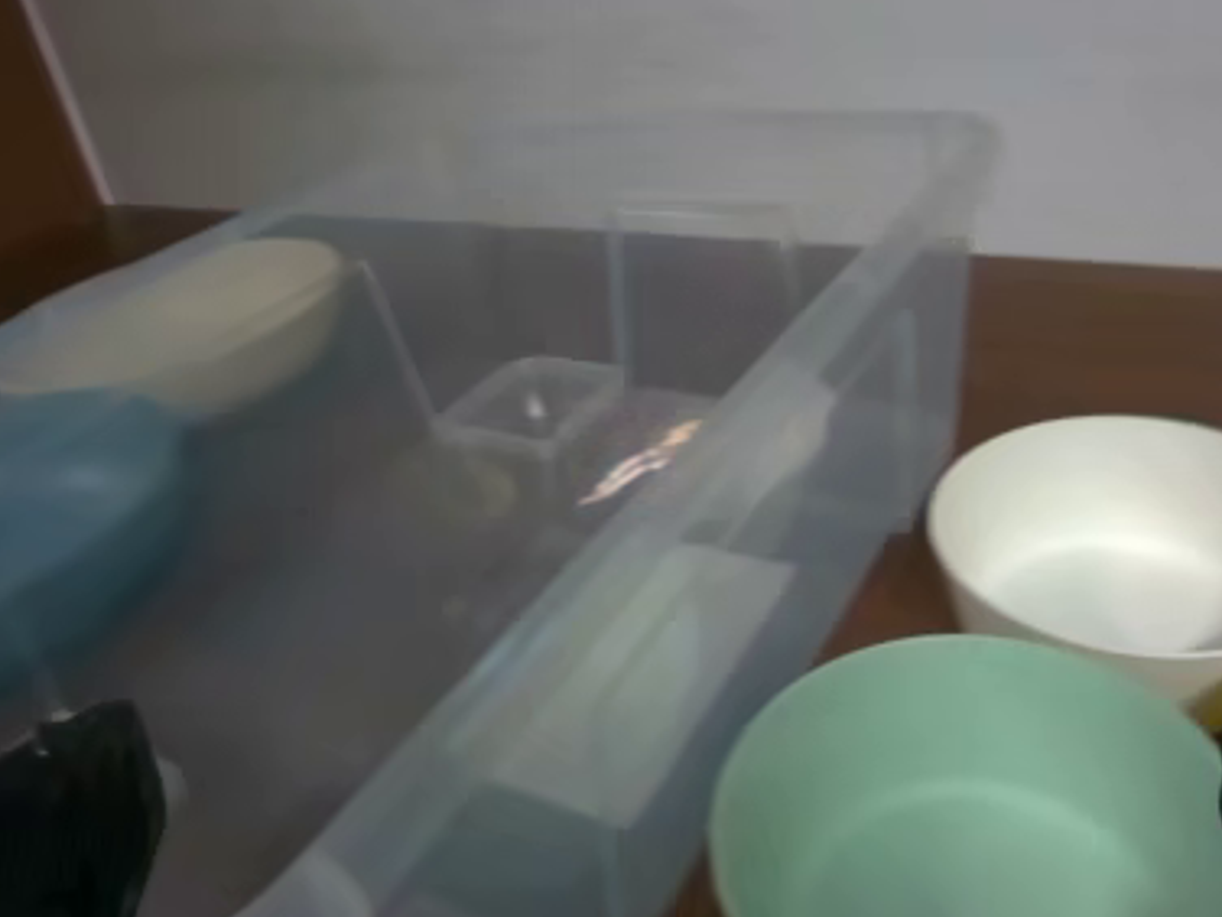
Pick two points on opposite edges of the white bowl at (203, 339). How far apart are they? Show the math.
Real size ≈ 12.1 cm
Edges: (37, 393), (335, 291)
Size in the image = √((335 - 37)² + (393 - 291)²) = 315 px
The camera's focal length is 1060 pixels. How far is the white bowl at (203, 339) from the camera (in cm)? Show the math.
Distance from the camera = focal length × real size / size in the image = 1060 × 12.1 / 315 = 40.7 cm
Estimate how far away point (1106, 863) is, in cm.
26.7
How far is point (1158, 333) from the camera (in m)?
0.515
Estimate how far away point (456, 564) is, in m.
0.424
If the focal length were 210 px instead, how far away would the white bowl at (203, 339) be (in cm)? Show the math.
Distance from the camera = focal length × real size / size in the image = 210 × 12.1 / 315 = 8.1 cm
